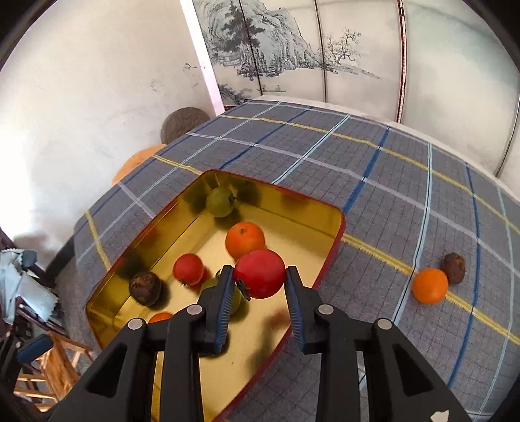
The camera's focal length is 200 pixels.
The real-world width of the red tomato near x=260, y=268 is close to 26 mm.
